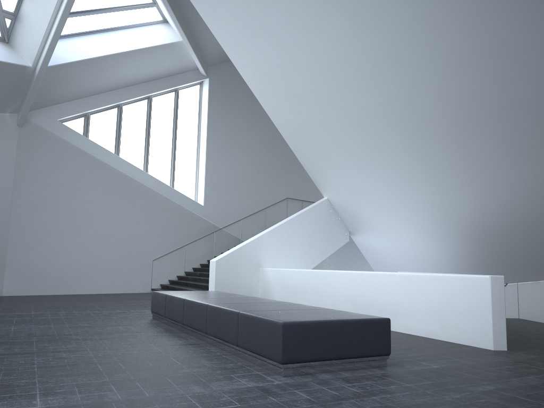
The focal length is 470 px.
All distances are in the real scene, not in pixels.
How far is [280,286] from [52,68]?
10010mm

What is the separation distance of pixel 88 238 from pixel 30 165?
320cm

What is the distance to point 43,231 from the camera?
1604cm

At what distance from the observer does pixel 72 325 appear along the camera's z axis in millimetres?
8475

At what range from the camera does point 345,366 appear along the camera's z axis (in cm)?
531

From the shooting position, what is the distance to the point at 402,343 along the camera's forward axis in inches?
290

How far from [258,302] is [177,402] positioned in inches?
147

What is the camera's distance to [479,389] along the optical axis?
4.61 meters

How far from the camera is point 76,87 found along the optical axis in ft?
54.5

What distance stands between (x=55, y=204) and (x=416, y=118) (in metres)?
12.6

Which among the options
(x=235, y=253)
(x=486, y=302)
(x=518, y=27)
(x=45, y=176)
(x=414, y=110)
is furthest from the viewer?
(x=45, y=176)

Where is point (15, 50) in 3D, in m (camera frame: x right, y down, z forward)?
(-7.75, -4.63, 14.24)

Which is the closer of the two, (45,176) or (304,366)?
(304,366)

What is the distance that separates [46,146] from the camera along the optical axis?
643 inches

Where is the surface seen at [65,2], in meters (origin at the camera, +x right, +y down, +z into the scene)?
(-5.62, -5.46, 12.79)

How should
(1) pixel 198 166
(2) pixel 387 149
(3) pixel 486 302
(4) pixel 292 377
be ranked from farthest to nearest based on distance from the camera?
(1) pixel 198 166
(2) pixel 387 149
(3) pixel 486 302
(4) pixel 292 377

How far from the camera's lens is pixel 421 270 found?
1624 centimetres

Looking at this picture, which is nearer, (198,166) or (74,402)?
(74,402)

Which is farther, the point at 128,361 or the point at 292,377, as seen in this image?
the point at 128,361

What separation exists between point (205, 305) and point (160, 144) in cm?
1421

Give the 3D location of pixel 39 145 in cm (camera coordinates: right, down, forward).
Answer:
(-800, -200, 1618)

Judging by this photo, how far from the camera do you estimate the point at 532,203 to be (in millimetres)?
9103

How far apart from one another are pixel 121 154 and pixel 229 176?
5.05 m
